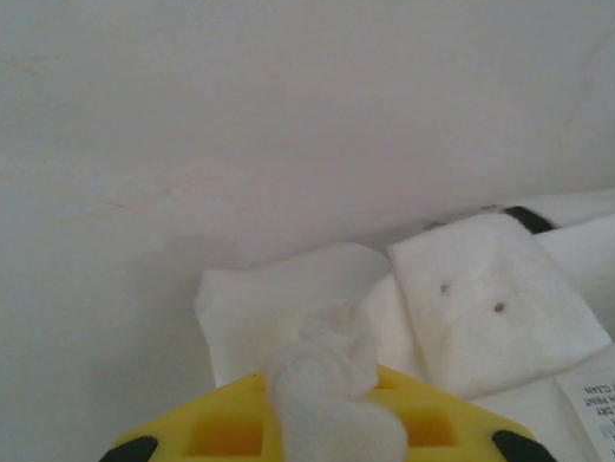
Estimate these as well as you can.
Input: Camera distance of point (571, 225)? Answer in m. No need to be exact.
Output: Roughly 0.14 meters from the viewpoint.
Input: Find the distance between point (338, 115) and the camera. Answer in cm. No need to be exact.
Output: Close to 15 centimeters.
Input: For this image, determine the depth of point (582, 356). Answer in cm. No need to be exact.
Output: Somewhere near 11 centimeters.
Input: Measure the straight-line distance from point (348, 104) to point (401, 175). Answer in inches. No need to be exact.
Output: About 1 inch, straight-line.
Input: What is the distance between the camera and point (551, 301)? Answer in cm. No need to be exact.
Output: Somewhere near 11 centimeters.
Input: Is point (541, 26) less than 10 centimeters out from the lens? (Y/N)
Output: N
